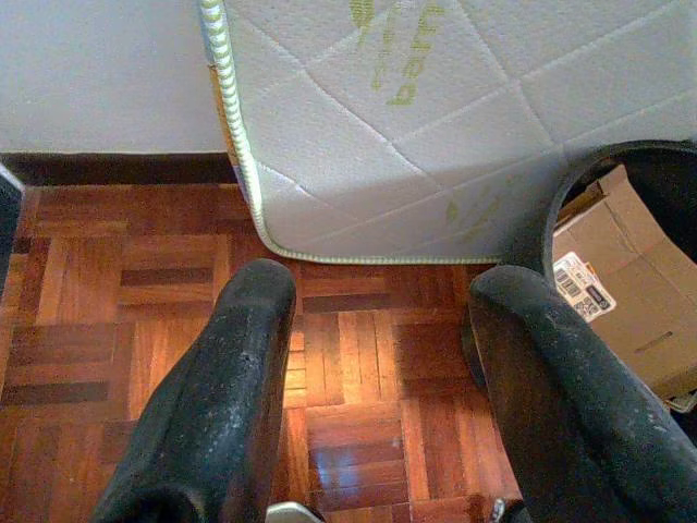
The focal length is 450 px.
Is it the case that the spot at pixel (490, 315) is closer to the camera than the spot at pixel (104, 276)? yes
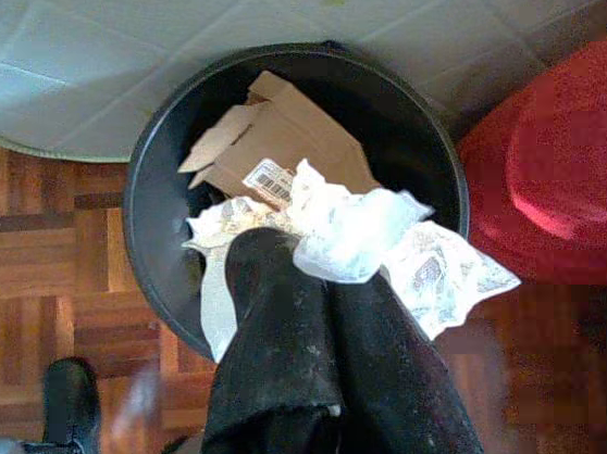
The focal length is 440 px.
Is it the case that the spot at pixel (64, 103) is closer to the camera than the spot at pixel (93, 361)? yes
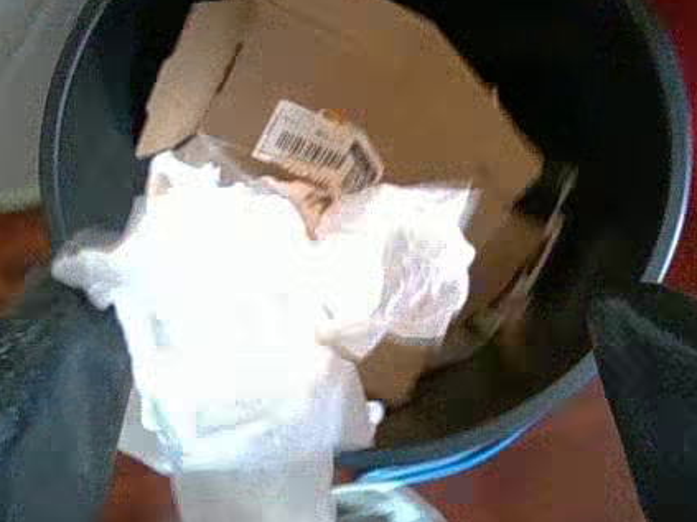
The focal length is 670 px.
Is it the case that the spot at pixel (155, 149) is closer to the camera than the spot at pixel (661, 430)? no
